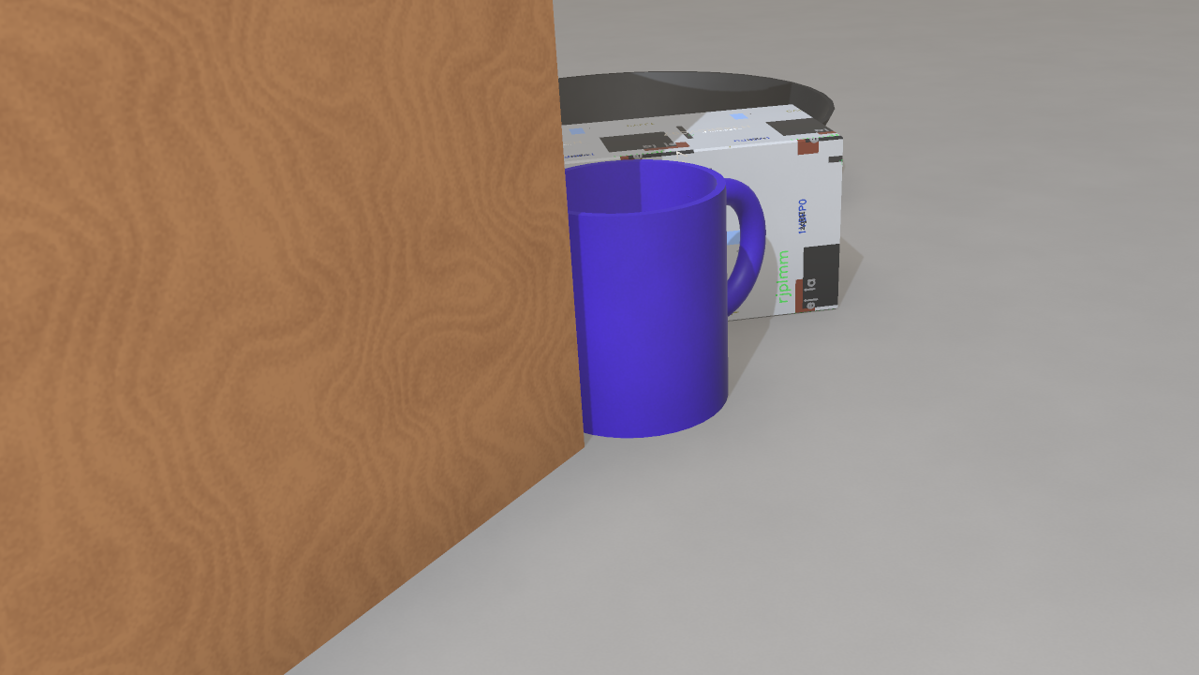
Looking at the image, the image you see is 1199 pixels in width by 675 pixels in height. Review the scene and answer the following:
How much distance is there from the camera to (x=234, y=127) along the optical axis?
23.0cm

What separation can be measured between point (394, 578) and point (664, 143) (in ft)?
0.702

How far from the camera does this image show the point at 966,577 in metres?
0.291

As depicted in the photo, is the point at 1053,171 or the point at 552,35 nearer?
the point at 552,35

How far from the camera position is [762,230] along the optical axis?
0.419 m

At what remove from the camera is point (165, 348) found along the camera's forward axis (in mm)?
226

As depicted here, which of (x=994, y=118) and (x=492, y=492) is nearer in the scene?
(x=492, y=492)

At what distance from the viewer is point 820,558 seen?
0.303 meters

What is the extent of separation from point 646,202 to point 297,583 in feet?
0.643

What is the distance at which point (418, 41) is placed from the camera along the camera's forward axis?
0.884 feet

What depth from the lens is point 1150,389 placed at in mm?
382

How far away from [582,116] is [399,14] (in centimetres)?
47.7

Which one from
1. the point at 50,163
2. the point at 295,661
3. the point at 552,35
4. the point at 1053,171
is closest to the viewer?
the point at 50,163

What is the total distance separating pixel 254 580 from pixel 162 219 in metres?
0.089

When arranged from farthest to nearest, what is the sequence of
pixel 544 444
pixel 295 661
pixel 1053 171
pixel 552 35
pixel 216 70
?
pixel 1053 171 → pixel 544 444 → pixel 552 35 → pixel 295 661 → pixel 216 70

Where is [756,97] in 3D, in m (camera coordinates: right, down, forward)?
(0.100, -0.152, 0.698)

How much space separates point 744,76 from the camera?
708 mm

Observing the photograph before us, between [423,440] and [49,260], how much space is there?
0.118 m

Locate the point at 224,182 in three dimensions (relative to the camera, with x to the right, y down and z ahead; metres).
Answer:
(-0.079, -0.033, 0.231)

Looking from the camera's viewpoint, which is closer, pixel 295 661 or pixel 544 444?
pixel 295 661

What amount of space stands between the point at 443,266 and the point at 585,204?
0.390 feet

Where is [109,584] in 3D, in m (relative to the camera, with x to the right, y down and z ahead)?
(-0.101, 0.051, 0.226)

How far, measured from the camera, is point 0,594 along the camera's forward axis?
20.7 centimetres
